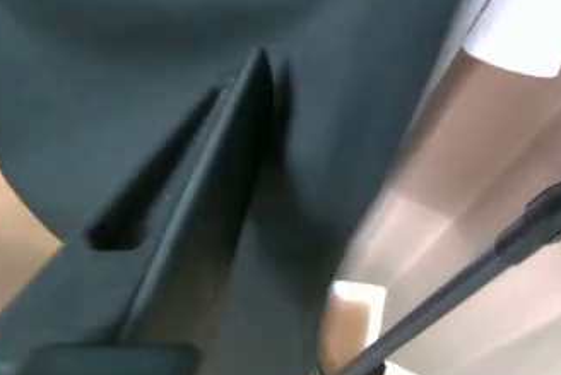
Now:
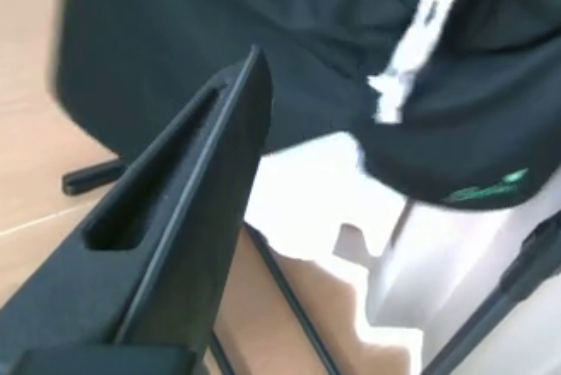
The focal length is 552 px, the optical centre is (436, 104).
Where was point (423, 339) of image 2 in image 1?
[386, 298]
